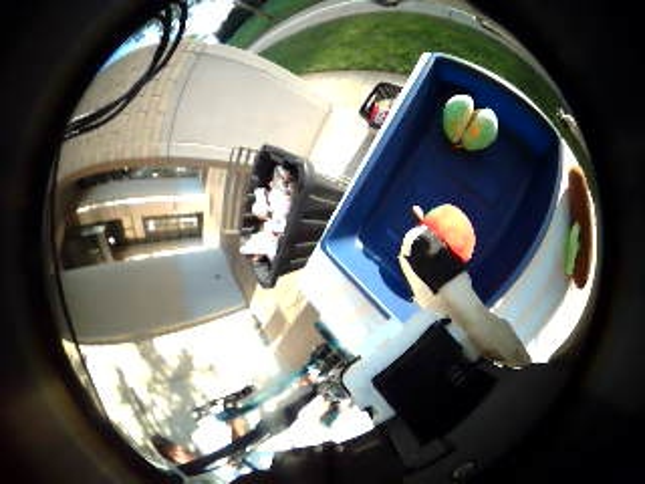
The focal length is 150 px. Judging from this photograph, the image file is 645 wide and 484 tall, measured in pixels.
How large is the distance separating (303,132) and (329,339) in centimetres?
149.0

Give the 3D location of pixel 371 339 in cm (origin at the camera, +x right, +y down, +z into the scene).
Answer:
(11.8, 24.3, 31.3)

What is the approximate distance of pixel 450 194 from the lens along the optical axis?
0.645 ft

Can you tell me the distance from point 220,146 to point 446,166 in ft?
4.007

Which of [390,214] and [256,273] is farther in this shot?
[256,273]

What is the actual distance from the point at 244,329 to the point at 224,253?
2.105 metres

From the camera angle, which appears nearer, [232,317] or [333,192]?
[333,192]

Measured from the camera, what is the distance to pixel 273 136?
1.037 metres

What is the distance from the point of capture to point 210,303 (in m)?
2.566

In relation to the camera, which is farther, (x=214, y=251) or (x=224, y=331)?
(x=214, y=251)

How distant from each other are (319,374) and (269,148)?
103.9 cm

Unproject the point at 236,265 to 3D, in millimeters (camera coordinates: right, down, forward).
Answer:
(-1908, 611, 3124)

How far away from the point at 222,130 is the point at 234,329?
10.636ft

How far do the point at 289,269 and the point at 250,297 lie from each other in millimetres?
2690

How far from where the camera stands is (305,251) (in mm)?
661

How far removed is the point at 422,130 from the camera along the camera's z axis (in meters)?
0.197

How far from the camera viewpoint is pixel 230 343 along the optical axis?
7.280ft

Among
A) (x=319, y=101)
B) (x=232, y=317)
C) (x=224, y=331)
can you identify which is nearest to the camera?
(x=319, y=101)

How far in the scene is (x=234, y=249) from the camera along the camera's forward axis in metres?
3.121

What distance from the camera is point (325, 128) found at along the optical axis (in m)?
1.259

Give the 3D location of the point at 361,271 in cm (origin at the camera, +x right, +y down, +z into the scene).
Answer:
(6.5, 5.5, 24.3)

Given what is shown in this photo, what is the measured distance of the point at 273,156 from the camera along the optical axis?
20.61 inches

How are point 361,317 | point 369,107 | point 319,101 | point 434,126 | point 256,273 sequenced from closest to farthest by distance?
point 434,126
point 361,317
point 256,273
point 369,107
point 319,101
